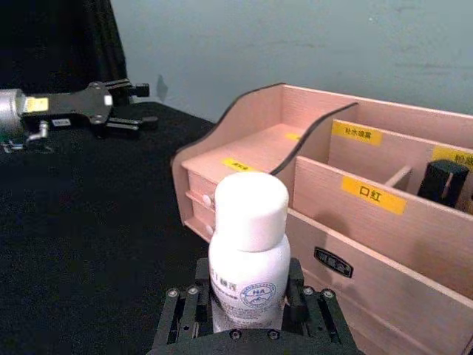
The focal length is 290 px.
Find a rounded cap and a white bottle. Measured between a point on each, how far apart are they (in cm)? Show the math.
Rounded cap: pixel (252, 200), depth ≈ 11.8 cm
White bottle: pixel (248, 249), depth ≈ 12.5 cm
Gap in the image plane ≈ 2.2 cm
Depth gap = 12.5 - 11.8 = 0.7 cm
Straight-line distance = √(gap in the image plane² + depth gap²) = √(2.2² + 0.7²) = 2.3 cm
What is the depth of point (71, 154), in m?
0.56
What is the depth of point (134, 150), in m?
0.56
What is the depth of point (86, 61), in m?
0.87
